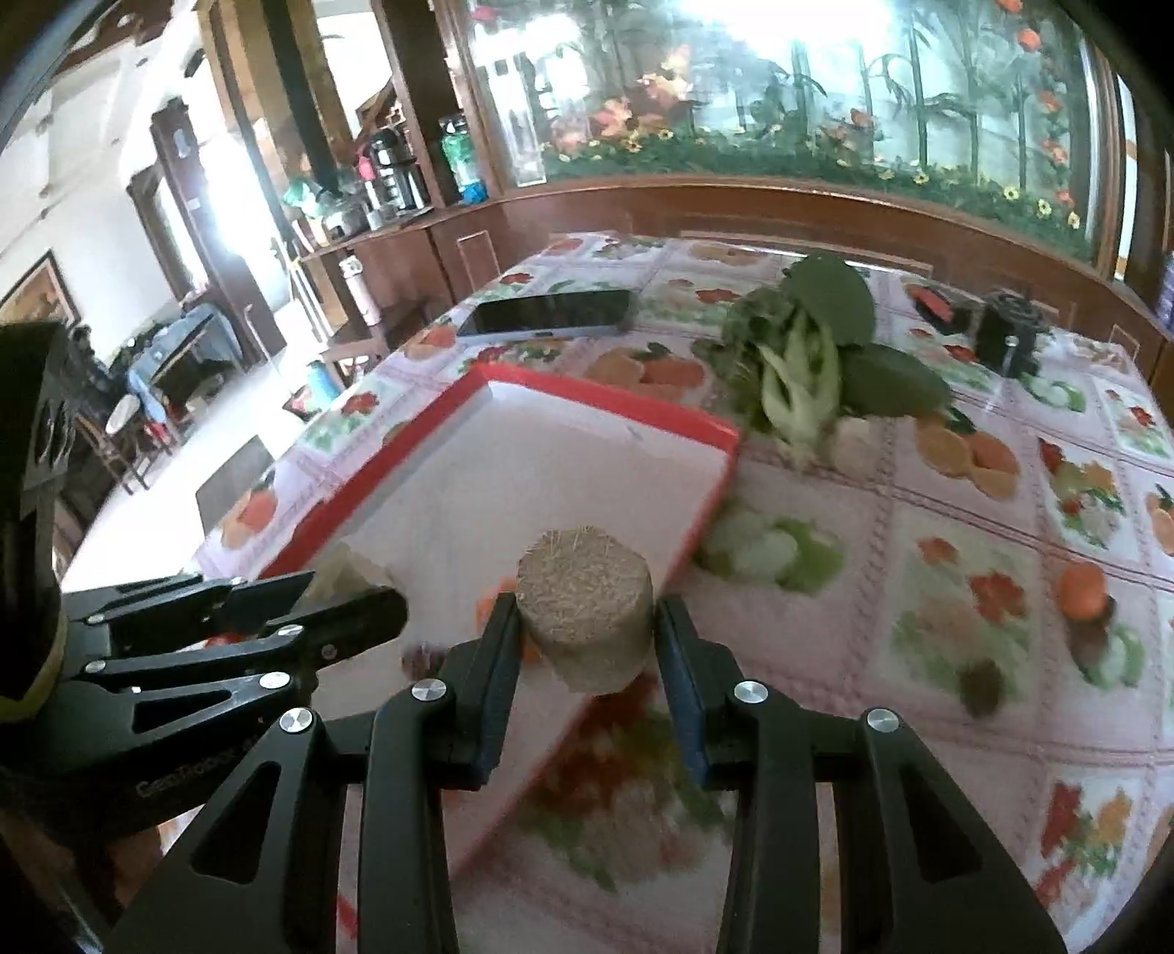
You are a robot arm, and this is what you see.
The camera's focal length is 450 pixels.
Exceeds 60 millimeters in width: the tan cylinder at pixel (585, 605)? Yes or no?
Answer: No
The tan cylinder at pixel (585, 605) is how far from the camera?
Answer: About 105 millimeters
